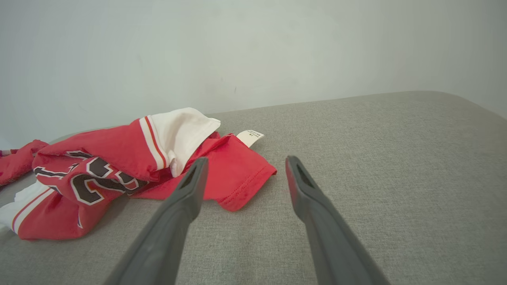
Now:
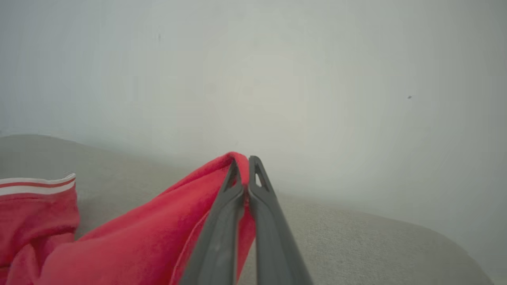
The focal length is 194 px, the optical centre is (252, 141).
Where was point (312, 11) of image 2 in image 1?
out of view
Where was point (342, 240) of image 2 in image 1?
[366, 105]
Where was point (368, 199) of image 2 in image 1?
[384, 91]
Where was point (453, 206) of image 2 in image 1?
[464, 71]
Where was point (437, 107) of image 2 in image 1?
out of view
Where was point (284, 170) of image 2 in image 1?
[303, 90]
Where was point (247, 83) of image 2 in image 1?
[248, 19]
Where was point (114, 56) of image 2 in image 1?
[129, 40]
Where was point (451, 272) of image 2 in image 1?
[467, 104]
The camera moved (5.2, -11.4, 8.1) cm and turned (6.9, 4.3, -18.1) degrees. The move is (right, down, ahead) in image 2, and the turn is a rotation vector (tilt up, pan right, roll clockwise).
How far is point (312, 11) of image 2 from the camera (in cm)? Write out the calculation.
In image 1: out of view, so can't triangulate
Depth ≈ 37.8 cm
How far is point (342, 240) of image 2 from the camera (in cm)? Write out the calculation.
In image 1: (366, 105)
Lens distortion: small
Corrected for the turn = (366, 105) rotated by (-6.9, -4.3, 18.1) degrees = (349, 162)
Parallax in y = 162 − 240 = -78 px
Pixels from centre = 162 − 141 = 21 px
Depth = (focal length × move down − pixels from centre × move ahead) / parallax = (194 × (-11.4) − 21 × 8.1) / (-78) = (-2211.6 − 170.1) / (-78) = -2381.7 / (-78) = 30.5 cm
